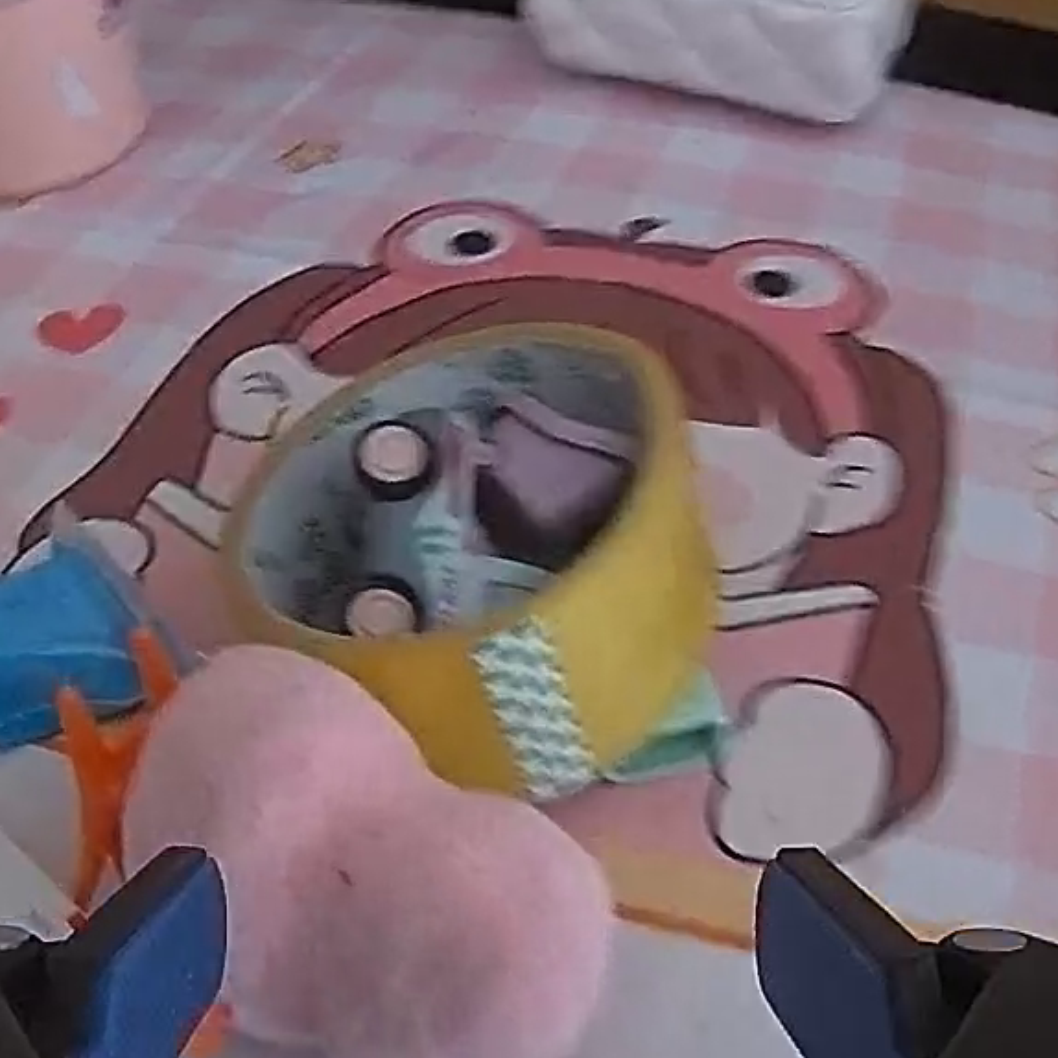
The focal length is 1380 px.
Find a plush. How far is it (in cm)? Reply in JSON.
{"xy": [386, 893], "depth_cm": 18.1}
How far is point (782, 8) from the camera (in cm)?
39.8
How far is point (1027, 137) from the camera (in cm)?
42.9
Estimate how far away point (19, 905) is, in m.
0.214
